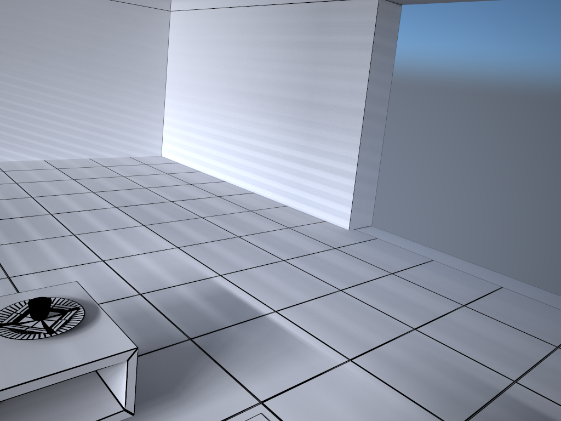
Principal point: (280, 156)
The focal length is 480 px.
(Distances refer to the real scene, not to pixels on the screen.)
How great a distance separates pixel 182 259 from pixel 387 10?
2899mm

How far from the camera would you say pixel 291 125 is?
5350mm

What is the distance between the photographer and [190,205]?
508cm

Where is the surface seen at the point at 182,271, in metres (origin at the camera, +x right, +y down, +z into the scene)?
(-0.69, 0.81, 3.43)

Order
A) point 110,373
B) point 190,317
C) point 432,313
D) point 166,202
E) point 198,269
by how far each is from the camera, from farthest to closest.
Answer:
1. point 166,202
2. point 198,269
3. point 432,313
4. point 190,317
5. point 110,373

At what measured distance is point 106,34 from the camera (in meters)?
6.71

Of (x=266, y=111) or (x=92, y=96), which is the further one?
(x=92, y=96)

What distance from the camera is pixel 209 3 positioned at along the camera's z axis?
6.48m

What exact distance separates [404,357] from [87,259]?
2251 mm

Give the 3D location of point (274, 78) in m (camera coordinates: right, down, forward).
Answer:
(-0.07, -0.90, 5.54)

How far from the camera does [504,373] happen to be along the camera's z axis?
2559mm

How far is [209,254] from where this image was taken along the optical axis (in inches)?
149

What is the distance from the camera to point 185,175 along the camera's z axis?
647 centimetres

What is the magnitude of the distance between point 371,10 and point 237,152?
8.24 ft

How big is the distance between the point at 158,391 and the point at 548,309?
2741mm

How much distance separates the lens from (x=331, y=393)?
225cm

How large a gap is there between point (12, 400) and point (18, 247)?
200cm

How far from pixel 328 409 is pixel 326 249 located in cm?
207

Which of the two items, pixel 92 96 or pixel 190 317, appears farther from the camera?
pixel 92 96

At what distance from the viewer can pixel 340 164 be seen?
190 inches

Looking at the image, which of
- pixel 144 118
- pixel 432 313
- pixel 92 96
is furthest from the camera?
pixel 144 118

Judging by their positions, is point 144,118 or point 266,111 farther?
point 144,118

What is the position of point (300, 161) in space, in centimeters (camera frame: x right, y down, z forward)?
(22, 5, 527)
